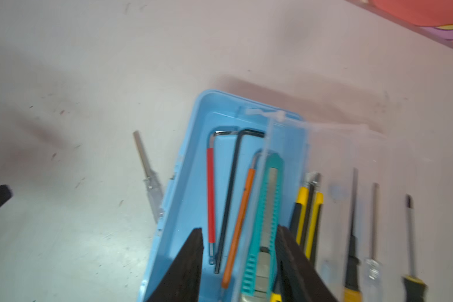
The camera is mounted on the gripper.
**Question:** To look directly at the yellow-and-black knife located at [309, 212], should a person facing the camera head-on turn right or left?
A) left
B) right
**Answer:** A

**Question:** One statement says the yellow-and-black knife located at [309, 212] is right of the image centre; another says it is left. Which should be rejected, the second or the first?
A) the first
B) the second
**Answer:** B

